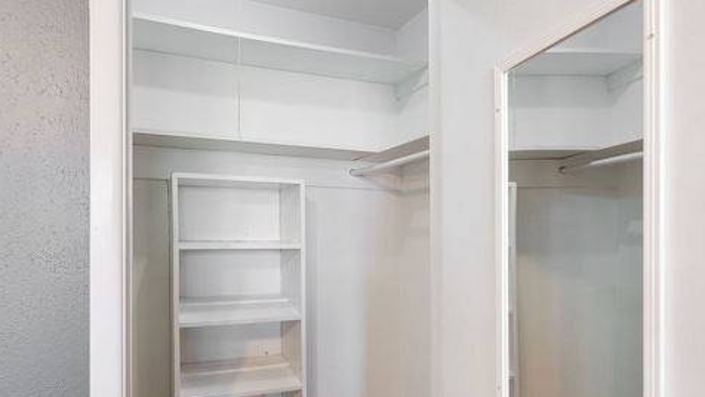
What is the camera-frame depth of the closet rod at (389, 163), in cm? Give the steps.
Opposite edges: (349, 174), (429, 154)
True size across the line of sight ≈ 41.2 cm
Size in the image = √((429 − 349)² + (174 − 154)²) = 82 px
Focal length ≈ 410 px
Distance from the camera = focal length × true size ÷ size in the image = 410 × 41.2 ÷ 82 = 206.0 cm
